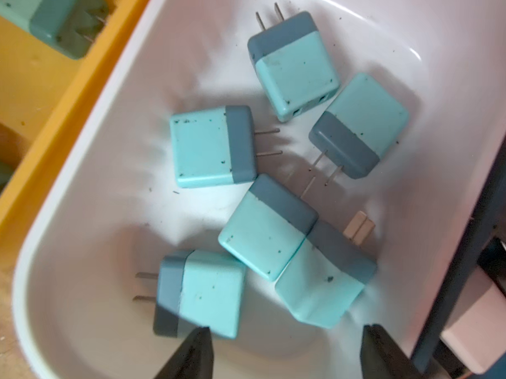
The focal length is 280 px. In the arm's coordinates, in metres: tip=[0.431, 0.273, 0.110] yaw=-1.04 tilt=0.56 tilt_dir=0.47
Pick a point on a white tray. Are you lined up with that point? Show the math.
White tray: at (69, 198)
Spot straight below the gripper: (284, 298)
Gap right in the image: about -0.100 m
Gap up in the image: about 0.047 m
Image right, in the arm's axes = (cos(yaw), sin(yaw)) = (cos(-1.04), sin(-1.04)) = (0.506, -0.862)
Image up, in the arm's axes = (-sin(yaw), cos(yaw)) = (0.862, 0.506)
Move = gap right * image right + gap up * image up = -0.100 * (0.506, -0.862) + 0.047 * (0.862, 0.506) = (-0.010, 0.110) m
Target = tip + move = (0.431, 0.273) + (-0.010, 0.110) = (0.421, 0.383) m
Length of the move = sqrt((-0.010)^2 + 0.110^2) = 0.110 m
Lined up (within 0.02 m)? 0.110 >= 0.02, so no
